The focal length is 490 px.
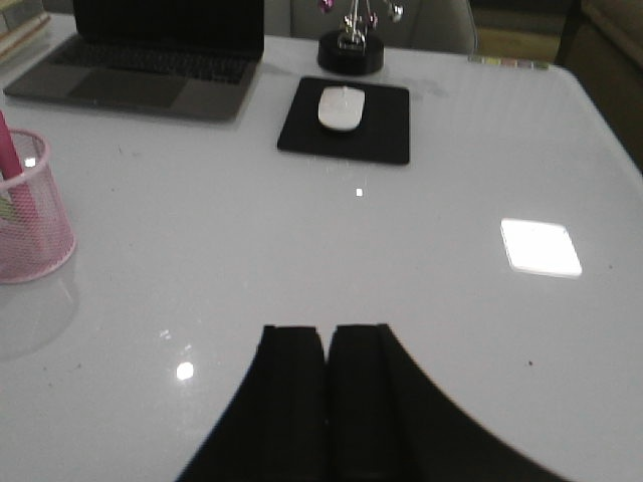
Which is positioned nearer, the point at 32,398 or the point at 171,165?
the point at 32,398

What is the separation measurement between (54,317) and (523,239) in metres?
0.44

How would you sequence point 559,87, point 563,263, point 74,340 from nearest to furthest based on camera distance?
point 74,340 < point 563,263 < point 559,87

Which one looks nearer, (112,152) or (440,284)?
(440,284)

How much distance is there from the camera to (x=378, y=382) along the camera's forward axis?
9.5cm

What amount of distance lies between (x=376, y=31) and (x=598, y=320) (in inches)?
28.59

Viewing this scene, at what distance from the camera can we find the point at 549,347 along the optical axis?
0.41m

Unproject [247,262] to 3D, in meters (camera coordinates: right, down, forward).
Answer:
(-0.065, 0.031, 0.456)

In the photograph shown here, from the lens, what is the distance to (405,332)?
0.41 m

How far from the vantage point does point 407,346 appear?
0.40 m

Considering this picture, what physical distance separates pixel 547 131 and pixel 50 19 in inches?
30.98

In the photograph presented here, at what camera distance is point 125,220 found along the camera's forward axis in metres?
0.49

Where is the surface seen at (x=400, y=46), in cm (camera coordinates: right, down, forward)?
(16.1, -35.9, 97.7)

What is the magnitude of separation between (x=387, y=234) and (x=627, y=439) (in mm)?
254

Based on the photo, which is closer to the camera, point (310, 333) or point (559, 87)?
point (310, 333)

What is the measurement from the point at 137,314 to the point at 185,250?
81mm

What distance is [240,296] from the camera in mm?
426

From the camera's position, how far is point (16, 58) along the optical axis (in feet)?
2.43

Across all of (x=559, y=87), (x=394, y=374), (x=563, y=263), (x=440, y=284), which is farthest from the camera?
(x=559, y=87)

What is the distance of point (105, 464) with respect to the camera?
0.32m

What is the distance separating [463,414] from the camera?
0.267 ft

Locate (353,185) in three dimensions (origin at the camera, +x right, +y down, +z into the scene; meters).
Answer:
(0.039, -0.050, 0.560)

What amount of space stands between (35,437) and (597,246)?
51.6 cm
